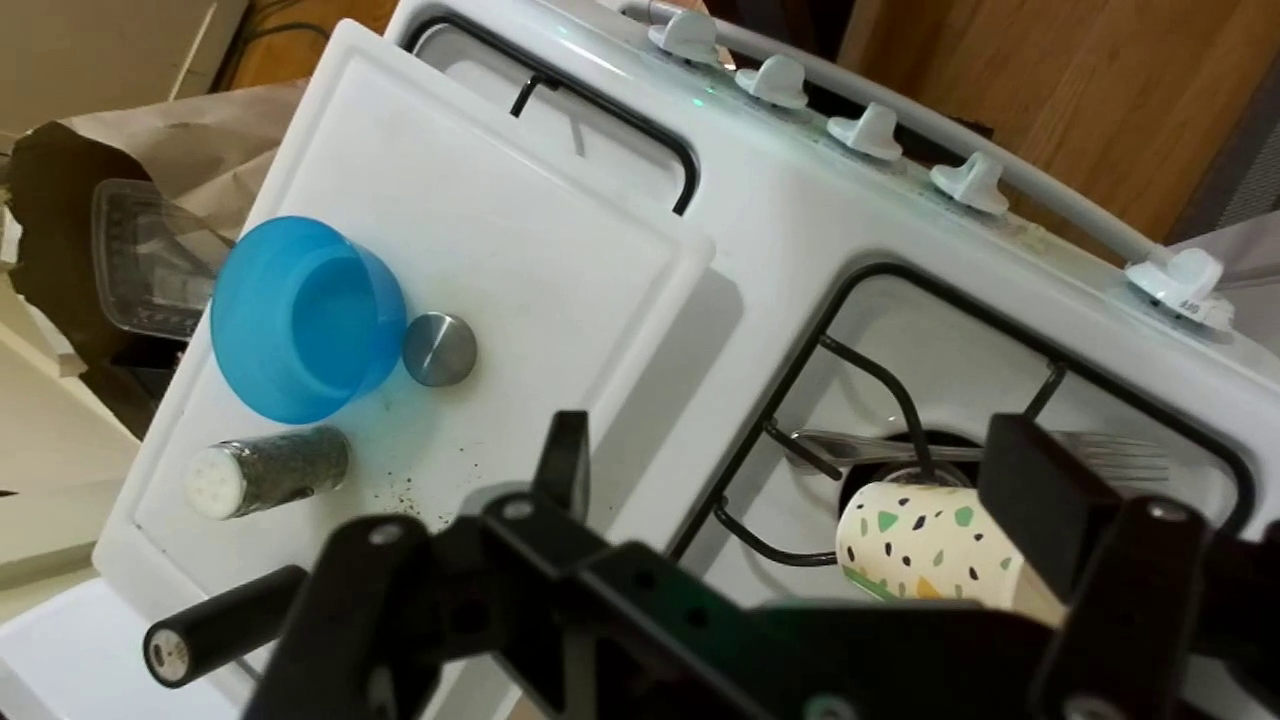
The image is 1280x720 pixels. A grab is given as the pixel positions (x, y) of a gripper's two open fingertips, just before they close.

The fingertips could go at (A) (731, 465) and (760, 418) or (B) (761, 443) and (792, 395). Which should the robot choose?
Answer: B

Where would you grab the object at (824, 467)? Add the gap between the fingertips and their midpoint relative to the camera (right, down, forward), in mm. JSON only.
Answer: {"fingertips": [[780, 462], [823, 408]], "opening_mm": 42, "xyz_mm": [92, 43, 431]}

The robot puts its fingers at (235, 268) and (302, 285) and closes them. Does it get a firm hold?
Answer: Yes

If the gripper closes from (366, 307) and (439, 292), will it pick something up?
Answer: Yes

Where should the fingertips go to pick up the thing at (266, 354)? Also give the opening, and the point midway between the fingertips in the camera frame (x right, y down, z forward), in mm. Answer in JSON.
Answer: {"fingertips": [[305, 188], [328, 286]], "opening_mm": 63, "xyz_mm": [-202, -78, 451]}

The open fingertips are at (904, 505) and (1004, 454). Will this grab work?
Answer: No

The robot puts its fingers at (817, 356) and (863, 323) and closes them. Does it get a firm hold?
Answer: Yes

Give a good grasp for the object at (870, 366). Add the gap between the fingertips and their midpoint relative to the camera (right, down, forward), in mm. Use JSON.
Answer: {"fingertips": [[876, 397], [920, 365]], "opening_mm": 29, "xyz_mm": [143, 11, 415]}

